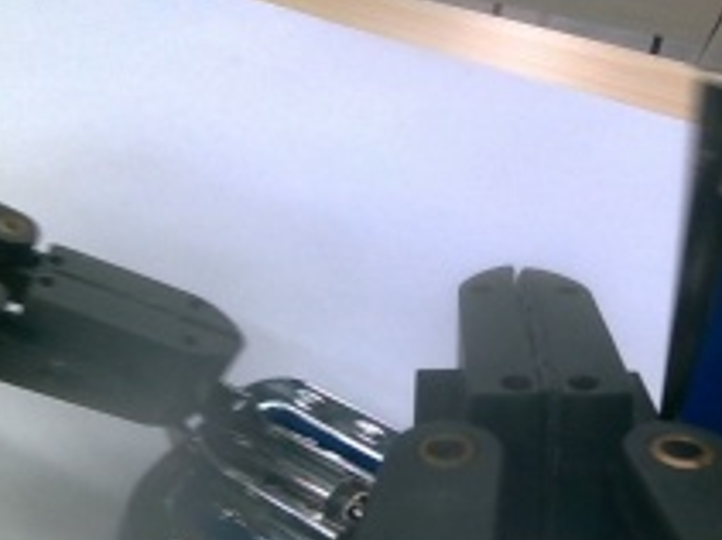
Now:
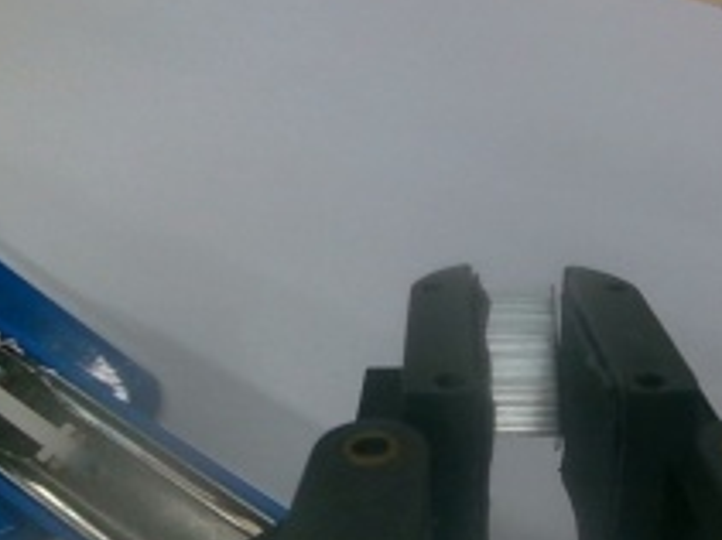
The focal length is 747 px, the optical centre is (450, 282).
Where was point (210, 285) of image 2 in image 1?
out of view
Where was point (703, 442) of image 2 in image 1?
on the gripper
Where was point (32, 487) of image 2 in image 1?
out of view
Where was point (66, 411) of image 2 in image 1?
out of view
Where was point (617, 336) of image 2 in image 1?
on the gripper
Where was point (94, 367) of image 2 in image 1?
out of view
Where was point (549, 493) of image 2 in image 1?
out of view
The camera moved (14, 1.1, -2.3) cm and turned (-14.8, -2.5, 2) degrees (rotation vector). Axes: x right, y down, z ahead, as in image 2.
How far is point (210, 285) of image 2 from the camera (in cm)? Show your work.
Match in image 1: out of view, so can't triangulate
Depth by eye ≈ 19.8 cm
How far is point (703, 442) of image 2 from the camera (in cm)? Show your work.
Match in image 1: it moves with the camera, so can't triangulate
Depth by eye ≈ 7.0 cm
